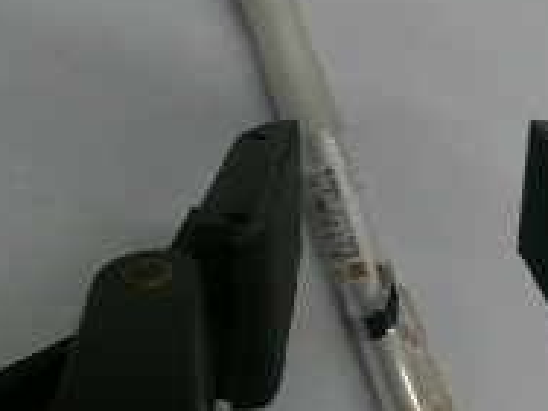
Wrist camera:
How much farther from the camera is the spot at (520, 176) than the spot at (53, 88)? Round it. 4 cm
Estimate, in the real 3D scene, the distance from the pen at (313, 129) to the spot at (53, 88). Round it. 5 cm
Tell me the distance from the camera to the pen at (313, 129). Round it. 14 cm
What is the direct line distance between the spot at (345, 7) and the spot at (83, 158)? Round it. 7 cm
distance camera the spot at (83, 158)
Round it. 12 cm
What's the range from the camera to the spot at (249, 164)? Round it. 9 cm
